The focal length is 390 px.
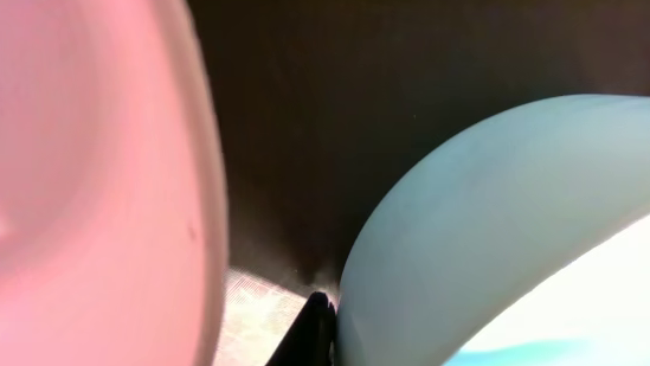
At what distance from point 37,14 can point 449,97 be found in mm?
73

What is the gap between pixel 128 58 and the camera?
0.205 feet

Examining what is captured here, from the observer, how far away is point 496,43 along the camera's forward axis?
76 millimetres

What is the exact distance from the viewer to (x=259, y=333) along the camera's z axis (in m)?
0.10

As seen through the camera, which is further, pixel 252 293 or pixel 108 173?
pixel 252 293

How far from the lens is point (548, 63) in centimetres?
8.2

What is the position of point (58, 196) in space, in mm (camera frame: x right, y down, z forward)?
(-48, 2, 71)

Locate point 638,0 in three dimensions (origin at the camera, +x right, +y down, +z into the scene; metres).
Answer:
(0.067, -0.039, 0.079)

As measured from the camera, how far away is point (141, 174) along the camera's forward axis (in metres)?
0.07

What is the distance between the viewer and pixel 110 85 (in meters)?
0.06

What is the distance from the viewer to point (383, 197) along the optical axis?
9.0 cm

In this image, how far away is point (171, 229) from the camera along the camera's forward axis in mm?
80

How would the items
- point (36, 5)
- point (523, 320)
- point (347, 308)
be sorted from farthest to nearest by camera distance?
point (523, 320) > point (347, 308) > point (36, 5)

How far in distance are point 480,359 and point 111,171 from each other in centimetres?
10.9

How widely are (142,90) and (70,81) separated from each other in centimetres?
1.1

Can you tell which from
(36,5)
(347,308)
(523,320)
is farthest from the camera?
(523,320)

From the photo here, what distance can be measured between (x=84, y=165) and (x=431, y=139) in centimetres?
6.9

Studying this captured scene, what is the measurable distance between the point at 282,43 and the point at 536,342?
4.35 inches

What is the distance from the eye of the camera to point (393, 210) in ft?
0.26

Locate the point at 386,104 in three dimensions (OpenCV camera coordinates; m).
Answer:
(0.013, -0.016, 0.078)

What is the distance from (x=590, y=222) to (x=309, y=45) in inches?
2.03

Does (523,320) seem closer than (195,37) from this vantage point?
No
